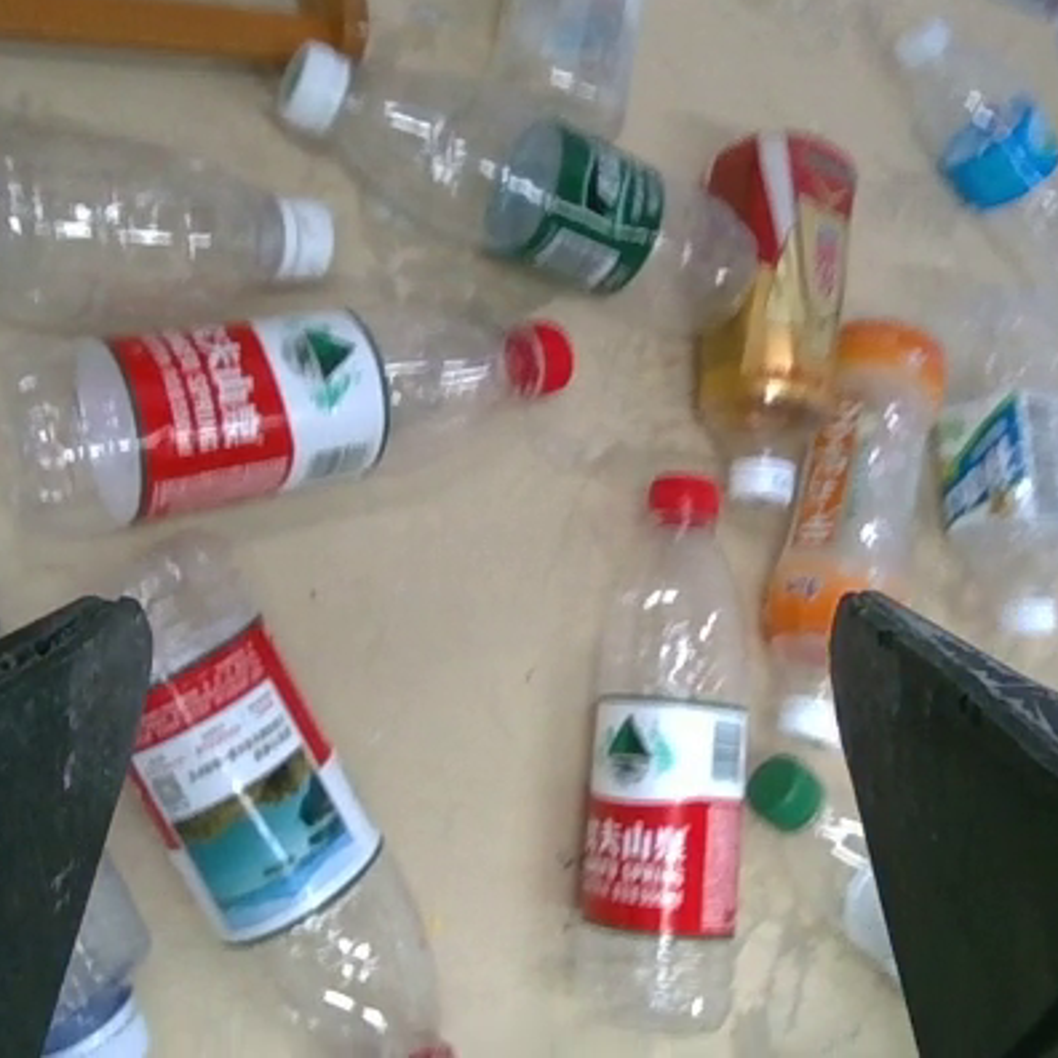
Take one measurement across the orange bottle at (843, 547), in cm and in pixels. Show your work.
Physical size: about 21.4 cm
Endpoints: (791, 730), (907, 324)
Size in pixels = sqrt((907 - 791)^2 + (730 - 324)^2) = 422 px
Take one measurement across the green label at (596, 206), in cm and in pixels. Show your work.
Physical size: about 6.1 cm
Endpoints: (562, 281), (622, 152)
Size in pixels = sqrt((622 - 562)^2 + (281 - 152)^2) = 142 px
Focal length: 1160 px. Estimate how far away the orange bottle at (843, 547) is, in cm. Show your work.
Depth = focal length * physical size / size in pixels = 1160 * 21.4 / 422 = 58.8 cm
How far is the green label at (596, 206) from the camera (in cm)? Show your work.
Depth = focal length * physical size / size in pixels = 1160 * 6.1 / 142 = 49.8 cm
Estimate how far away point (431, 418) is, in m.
0.445
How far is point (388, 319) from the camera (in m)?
0.436
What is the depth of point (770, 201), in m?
0.555
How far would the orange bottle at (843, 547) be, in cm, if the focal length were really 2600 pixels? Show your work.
Depth = focal length * physical size / size in pixels = 2600 * 21.4 / 422 = 131.8 cm
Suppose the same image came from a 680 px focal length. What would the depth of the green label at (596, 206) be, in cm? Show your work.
Depth = focal length * physical size / size in pixels = 680 * 6.1 / 142 = 29.2 cm
